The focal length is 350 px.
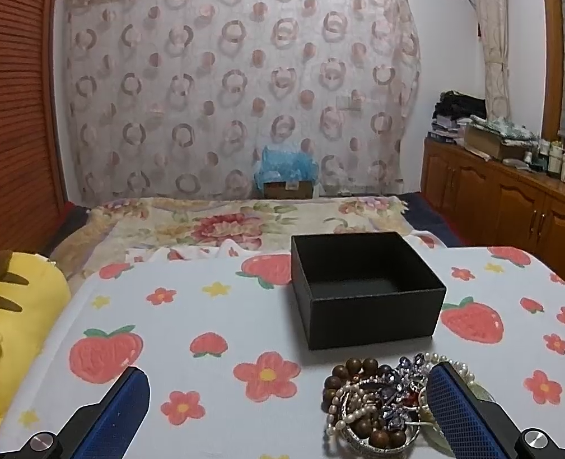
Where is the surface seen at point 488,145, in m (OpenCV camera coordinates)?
(1.114, -0.488, 1.608)

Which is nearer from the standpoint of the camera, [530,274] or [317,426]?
[317,426]

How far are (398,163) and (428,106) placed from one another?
0.479 metres

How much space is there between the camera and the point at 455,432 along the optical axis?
0.253 ft

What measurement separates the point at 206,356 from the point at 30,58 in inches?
47.90

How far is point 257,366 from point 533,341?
0.968 ft

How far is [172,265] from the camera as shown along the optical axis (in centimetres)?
44.5

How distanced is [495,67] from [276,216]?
1.754 metres

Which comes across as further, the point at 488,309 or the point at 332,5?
the point at 332,5

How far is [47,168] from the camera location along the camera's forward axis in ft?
3.466

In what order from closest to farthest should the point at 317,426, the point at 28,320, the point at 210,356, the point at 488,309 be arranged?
the point at 317,426, the point at 210,356, the point at 488,309, the point at 28,320

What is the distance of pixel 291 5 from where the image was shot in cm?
183.0

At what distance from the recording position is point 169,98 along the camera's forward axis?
1.958 metres

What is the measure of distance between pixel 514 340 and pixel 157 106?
2.152 m

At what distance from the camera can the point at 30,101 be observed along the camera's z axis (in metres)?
0.898

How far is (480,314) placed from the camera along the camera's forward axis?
33.5 cm

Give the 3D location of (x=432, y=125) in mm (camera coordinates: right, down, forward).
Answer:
(1045, -760, 2200)

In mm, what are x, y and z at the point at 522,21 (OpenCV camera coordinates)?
(1493, -1399, 1500)

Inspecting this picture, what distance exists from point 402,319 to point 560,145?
1929mm

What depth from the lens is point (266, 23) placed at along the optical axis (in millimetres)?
1865

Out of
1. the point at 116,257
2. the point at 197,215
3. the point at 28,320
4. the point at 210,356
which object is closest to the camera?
the point at 210,356

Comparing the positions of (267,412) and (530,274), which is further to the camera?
(530,274)

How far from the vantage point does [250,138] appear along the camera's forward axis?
213.9 centimetres
